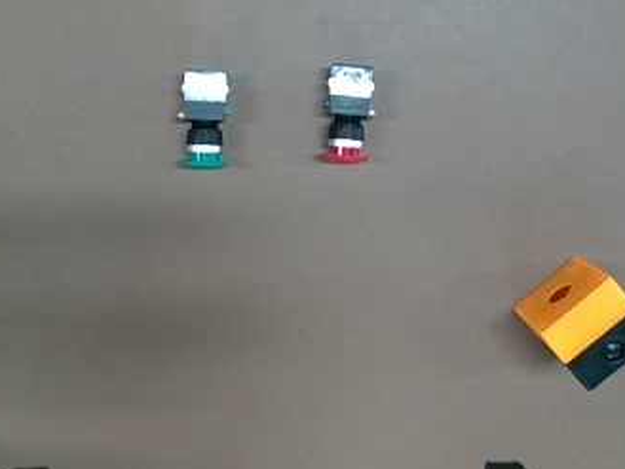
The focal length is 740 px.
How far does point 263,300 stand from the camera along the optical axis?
64.0cm

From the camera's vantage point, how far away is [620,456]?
0.68m

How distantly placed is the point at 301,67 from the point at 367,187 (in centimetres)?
11.4

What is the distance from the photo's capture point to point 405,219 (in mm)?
628

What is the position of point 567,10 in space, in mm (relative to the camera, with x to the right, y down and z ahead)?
(209, -184, 595)

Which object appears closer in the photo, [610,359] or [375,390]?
[610,359]

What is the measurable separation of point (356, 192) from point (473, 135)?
110 mm

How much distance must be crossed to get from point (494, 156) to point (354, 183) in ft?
0.40

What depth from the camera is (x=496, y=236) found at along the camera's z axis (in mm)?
632

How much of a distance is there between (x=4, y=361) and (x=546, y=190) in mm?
491

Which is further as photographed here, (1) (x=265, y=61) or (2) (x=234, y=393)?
(2) (x=234, y=393)

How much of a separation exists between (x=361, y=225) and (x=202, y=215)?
0.444ft

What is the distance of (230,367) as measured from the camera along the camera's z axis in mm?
651

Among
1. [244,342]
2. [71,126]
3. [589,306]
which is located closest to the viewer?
[589,306]

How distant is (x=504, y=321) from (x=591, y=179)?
5.67 inches

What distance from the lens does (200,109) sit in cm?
58.1

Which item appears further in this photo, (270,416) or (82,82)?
(270,416)

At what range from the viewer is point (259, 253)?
63.1cm

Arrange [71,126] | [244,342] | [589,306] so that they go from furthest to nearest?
1. [244,342]
2. [71,126]
3. [589,306]

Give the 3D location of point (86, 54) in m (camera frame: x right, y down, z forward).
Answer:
(-0.184, -0.147, 0.595)

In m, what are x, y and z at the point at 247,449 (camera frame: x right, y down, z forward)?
(-0.058, 0.192, 0.667)

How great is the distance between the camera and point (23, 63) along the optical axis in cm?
59.5

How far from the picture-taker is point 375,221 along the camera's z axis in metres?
0.63
